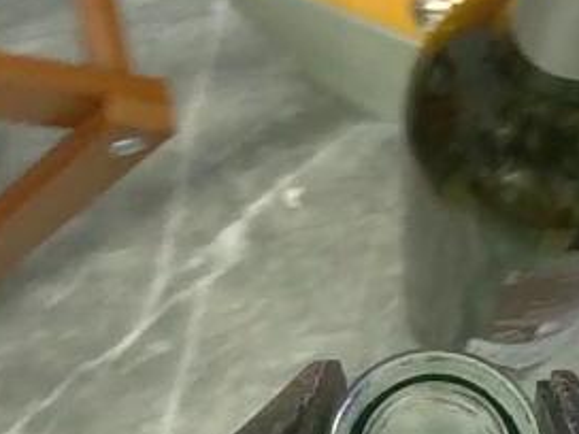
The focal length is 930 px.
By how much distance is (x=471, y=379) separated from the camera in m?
0.12

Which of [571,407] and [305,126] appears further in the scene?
[305,126]

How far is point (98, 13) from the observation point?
0.910 ft

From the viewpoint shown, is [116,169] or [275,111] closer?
[116,169]

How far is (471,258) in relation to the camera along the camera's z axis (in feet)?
0.80

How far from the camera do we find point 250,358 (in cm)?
40.1

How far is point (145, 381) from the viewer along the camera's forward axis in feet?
1.32

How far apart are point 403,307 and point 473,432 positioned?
27.8 cm

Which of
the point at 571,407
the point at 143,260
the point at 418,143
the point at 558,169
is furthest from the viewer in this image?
the point at 143,260

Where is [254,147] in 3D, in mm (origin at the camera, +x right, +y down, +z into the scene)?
(-14, -31, 436)

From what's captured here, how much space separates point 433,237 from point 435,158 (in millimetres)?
36

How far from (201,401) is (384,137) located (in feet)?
0.47

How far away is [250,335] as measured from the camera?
0.41m

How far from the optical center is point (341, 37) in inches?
14.14

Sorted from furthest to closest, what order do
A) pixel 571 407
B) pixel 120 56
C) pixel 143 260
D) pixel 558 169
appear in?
pixel 143 260 > pixel 120 56 > pixel 558 169 > pixel 571 407

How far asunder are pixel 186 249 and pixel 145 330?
0.04 m

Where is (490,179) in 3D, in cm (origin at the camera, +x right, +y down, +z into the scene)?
(4.8, -0.9, 21.5)

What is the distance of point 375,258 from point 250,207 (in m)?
0.06

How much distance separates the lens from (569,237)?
0.715 ft

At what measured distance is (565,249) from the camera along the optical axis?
221 millimetres

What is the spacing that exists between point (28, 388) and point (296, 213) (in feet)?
0.43

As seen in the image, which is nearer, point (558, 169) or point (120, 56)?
point (558, 169)

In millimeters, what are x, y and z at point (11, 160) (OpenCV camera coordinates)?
(-120, -24, 446)
